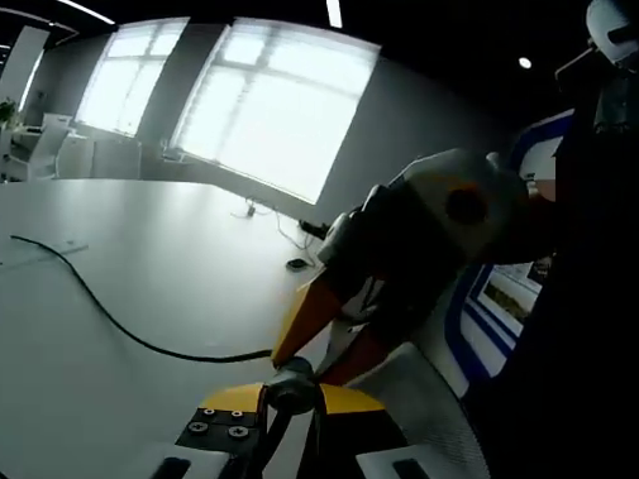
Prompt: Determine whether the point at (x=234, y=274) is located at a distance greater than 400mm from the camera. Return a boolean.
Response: true

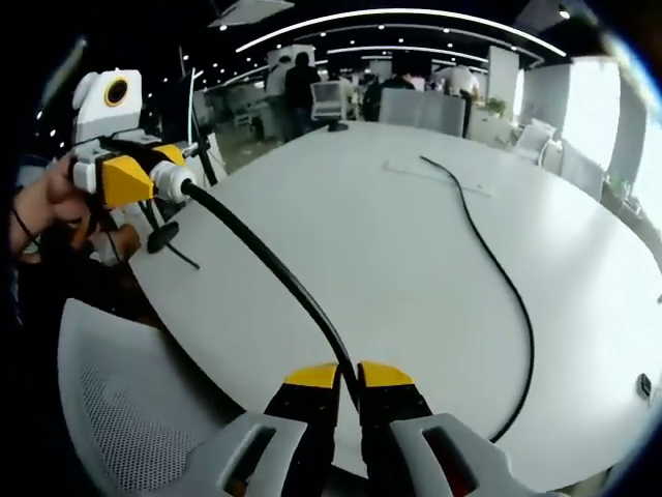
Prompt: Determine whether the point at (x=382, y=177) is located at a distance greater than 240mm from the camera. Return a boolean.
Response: true

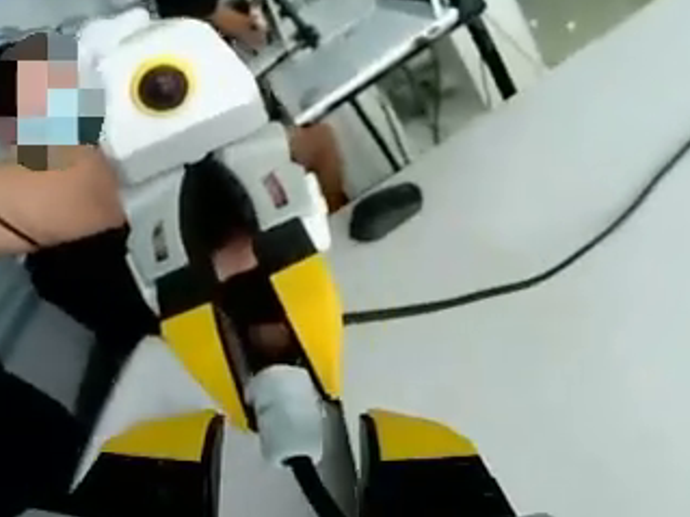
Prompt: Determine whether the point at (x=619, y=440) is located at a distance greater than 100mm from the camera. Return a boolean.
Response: true

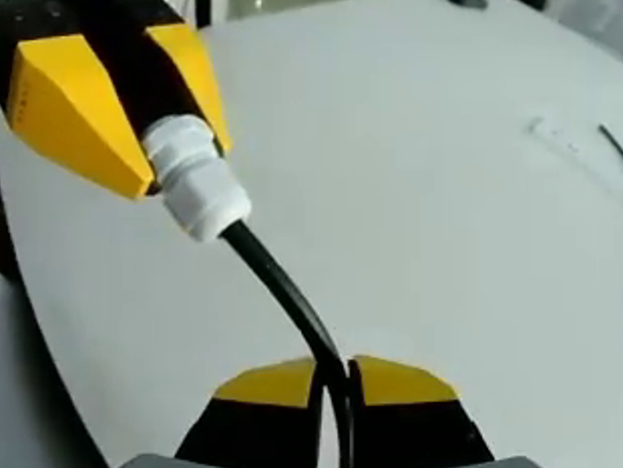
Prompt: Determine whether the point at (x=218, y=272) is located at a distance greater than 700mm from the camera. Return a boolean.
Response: false

